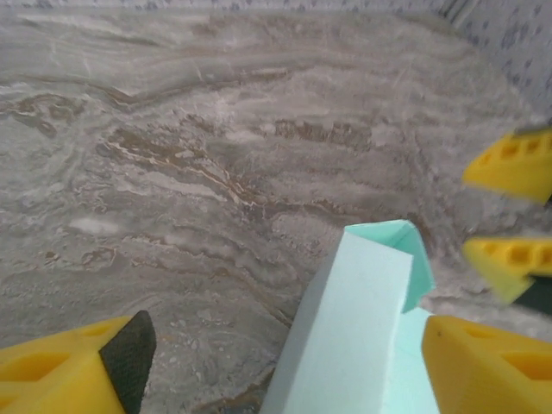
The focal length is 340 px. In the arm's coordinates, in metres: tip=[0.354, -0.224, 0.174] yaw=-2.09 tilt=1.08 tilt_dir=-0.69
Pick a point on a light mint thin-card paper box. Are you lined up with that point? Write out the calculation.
Light mint thin-card paper box: pixel (351, 360)
Where the gripper would land if it went straight down: (213, 395)
Offset right in the image ≈ 0.046 m
Offset up in the image ≈ 0.004 m
Image right, in the arm's axes = (cos(yaw), sin(yaw)) = (cos(-2.09), sin(-2.09)) = (-0.496, -0.868)
Image up, in the arm's axes = (-sin(yaw), cos(yaw)) = (0.868, -0.496)
Move = offset right · image right + offset up · image up = 0.046 · (-0.496, -0.868) + 0.004 · (0.868, -0.496) = (-0.019, -0.042) m
New position = tip + move = (0.354, -0.224) + (-0.019, -0.042) = (0.335, -0.266) m
Distance to move = √((-0.019)² + (-0.042)²) = 0.046 m
Lined up (within 0.02 m)? 0.046 ≥ 0.02, so no
